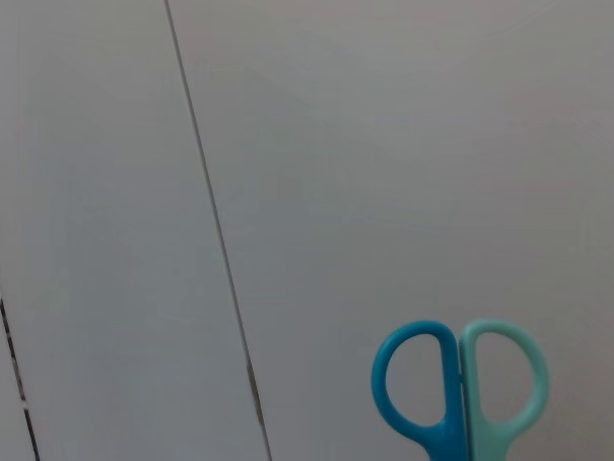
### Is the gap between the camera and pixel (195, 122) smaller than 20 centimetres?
No

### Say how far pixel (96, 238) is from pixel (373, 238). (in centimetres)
30.9 centimetres

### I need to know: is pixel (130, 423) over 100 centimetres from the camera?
No

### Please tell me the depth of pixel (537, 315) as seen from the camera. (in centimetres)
30.7 centimetres

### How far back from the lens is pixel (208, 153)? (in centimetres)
44.3 centimetres

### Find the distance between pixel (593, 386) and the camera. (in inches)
11.5 inches

